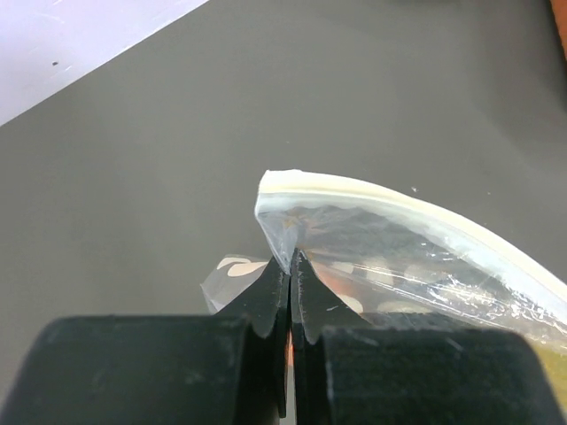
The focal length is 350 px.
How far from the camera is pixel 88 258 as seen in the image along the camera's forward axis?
16.59 inches

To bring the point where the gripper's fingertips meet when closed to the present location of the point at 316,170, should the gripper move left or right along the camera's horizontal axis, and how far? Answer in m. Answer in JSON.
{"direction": "right", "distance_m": 0.033}

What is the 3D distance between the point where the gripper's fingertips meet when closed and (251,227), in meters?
0.256

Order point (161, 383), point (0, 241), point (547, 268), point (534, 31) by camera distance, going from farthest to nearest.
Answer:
point (0, 241)
point (534, 31)
point (547, 268)
point (161, 383)

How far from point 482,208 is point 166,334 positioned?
40.2cm

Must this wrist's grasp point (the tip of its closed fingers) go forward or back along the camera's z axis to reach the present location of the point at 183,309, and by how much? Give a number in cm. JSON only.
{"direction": "forward", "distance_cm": 23.8}

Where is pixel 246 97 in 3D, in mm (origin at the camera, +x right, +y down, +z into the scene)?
(-54, -150, 451)

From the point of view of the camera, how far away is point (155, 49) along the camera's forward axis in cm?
49.7

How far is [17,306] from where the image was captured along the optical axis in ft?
1.369

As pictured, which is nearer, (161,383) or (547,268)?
(161,383)

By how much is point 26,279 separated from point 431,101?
542 millimetres

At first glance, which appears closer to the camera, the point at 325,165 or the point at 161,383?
the point at 161,383

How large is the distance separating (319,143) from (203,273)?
204 mm

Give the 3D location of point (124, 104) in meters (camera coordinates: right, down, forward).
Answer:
(-0.227, -0.150, 0.477)

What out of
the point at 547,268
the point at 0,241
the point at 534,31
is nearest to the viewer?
the point at 547,268

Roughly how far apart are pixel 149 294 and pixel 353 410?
41.2cm

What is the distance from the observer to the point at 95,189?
0.447m

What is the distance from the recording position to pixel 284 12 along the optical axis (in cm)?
48.0

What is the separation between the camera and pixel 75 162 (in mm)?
463

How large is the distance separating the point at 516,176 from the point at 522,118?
7.2 cm

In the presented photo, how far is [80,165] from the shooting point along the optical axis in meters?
0.460

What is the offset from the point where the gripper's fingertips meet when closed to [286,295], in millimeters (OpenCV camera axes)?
(-1, 4, -53)

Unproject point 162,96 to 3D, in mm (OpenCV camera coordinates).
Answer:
(-172, -160, 471)

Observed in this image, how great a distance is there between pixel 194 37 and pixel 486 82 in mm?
392

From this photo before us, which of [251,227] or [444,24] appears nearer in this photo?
[251,227]

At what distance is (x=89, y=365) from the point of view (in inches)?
1.25

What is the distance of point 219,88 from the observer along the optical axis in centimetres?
46.1
